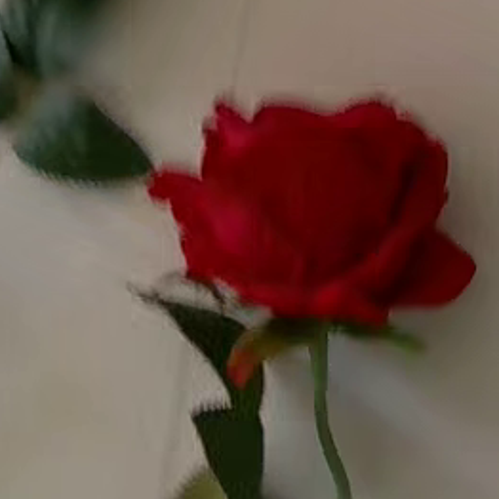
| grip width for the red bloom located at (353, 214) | 7.2 cm |
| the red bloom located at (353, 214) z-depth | 18.8 cm |
